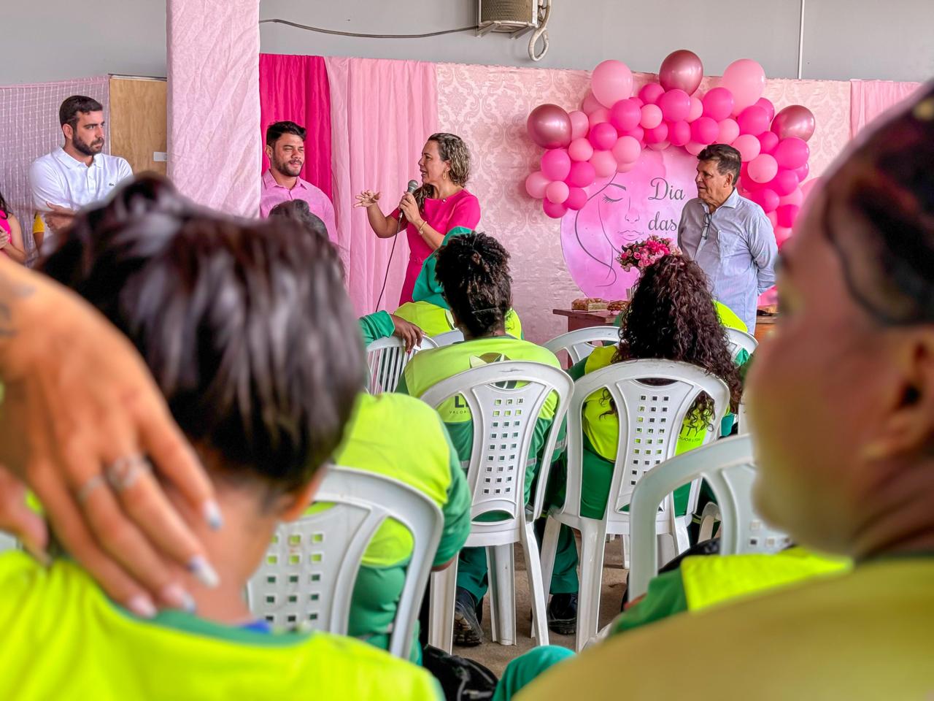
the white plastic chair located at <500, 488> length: 0.8 m
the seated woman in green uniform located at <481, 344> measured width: 0.5 m
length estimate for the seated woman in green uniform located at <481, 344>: 1.3 m
